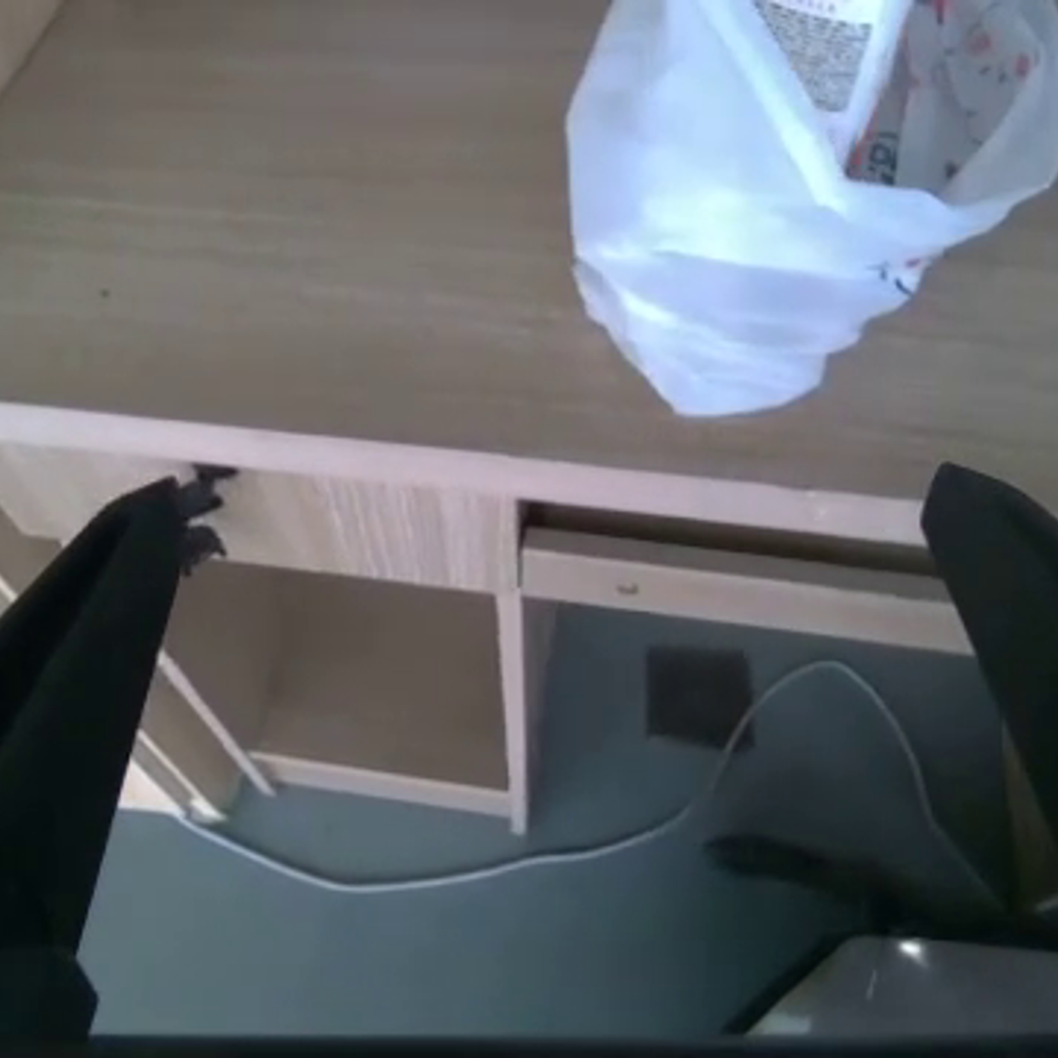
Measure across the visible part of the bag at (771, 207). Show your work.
Real size ≈ 15.4 cm
Edge pixels: (571, 207), (1012, 207)
Apparent size = 1012 - 571 = 441 px
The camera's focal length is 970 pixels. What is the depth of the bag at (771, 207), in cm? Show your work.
Distance from the camera = focal length · real size / apparent size = 970 · 15.4 / 441 = 33.9 cm
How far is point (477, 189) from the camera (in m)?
0.487
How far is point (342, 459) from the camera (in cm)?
41.4
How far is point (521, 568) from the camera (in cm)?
51.2
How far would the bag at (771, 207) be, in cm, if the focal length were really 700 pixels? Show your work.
Distance from the camera = focal length · real size / apparent size = 700 · 15.4 / 441 = 24.4 cm
